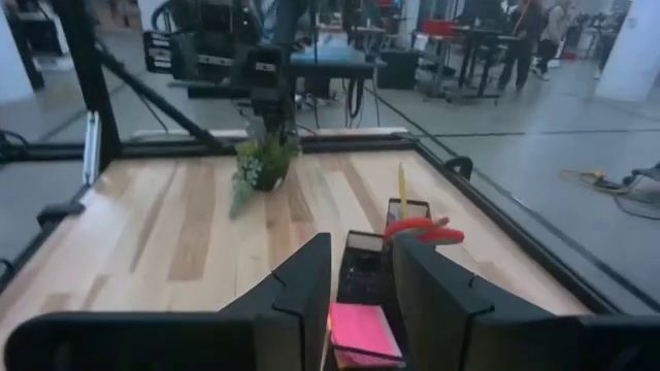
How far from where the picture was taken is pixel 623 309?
414 millimetres

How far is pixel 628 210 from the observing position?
7.985 feet

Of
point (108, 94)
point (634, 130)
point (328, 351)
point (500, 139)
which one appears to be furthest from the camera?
point (634, 130)

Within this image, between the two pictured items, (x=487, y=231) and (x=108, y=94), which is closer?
(x=487, y=231)

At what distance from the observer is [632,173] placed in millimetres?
2807

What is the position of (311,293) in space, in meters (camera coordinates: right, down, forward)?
(-0.004, 0.021, 0.067)

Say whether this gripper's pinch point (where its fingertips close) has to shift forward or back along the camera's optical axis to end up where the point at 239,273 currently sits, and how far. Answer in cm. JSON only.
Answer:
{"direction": "forward", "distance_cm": 34.9}

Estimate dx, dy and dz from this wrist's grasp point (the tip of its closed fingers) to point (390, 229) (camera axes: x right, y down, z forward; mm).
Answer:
(50, 24, 236)

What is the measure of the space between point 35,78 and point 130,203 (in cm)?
454.4

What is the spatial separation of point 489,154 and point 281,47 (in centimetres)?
313.5

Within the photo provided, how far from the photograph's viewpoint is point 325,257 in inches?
3.42

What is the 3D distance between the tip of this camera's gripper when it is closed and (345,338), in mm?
284

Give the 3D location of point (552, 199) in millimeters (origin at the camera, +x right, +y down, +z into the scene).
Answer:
(1673, 85, 2522)

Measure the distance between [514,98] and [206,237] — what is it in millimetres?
5407

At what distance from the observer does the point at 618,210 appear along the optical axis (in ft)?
7.96

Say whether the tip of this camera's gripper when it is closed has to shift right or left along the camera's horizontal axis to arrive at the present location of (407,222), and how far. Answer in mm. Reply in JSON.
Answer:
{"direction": "right", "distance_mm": 63}

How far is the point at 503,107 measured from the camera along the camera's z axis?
4.47 meters

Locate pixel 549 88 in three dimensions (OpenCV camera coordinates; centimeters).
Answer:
(339.9, -156.4, 519.0)

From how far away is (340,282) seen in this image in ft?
1.42

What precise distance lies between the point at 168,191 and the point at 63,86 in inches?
191.81

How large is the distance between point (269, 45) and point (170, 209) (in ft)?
1.06

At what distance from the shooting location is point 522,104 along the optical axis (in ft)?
15.21

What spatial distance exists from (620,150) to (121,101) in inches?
205.19

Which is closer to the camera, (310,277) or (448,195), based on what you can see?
(310,277)

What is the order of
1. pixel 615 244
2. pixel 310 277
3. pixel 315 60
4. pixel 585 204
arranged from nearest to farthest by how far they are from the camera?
pixel 310 277, pixel 315 60, pixel 615 244, pixel 585 204

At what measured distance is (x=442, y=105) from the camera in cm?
447.4
